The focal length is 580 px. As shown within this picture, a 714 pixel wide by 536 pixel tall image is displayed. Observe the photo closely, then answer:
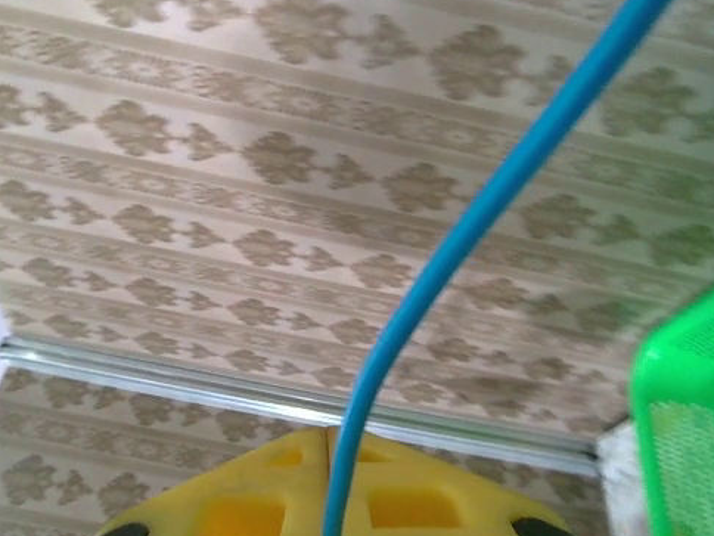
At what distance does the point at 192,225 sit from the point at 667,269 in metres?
0.502

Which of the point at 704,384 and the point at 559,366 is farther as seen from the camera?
the point at 559,366

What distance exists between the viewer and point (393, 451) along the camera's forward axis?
3.28 inches

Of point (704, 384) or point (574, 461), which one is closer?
point (704, 384)

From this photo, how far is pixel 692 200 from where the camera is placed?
20.93 inches

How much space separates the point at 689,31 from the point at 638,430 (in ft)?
1.522

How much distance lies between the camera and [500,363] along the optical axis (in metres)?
0.809

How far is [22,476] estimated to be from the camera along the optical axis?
0.790 meters

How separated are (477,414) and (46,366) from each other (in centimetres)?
68.1

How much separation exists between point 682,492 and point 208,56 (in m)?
0.662

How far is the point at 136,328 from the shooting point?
819mm

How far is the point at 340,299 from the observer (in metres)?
0.712

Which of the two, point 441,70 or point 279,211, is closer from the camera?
point 441,70

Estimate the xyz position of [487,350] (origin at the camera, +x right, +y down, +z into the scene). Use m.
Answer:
(0.172, 0.108, 0.782)

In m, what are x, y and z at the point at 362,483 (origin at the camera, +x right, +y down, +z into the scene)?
(0.001, 0.029, 0.078)

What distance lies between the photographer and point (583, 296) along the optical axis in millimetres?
666

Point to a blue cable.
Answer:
(503, 188)

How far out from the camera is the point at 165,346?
0.854m
